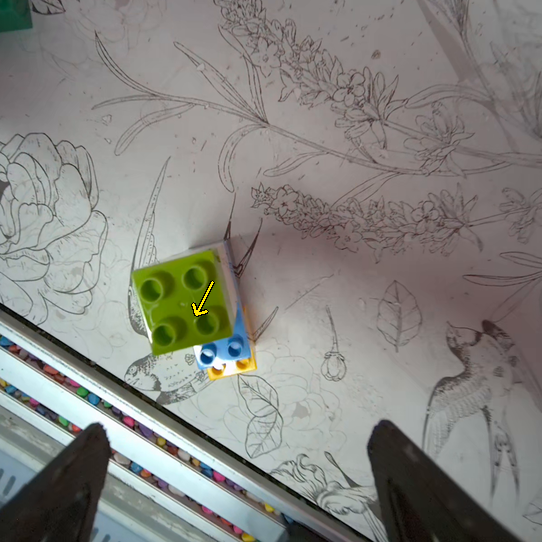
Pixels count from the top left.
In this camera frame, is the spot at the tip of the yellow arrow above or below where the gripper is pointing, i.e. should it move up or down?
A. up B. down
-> A
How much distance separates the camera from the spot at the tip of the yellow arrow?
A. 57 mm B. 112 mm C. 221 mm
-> B
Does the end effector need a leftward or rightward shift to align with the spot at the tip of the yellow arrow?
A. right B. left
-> B
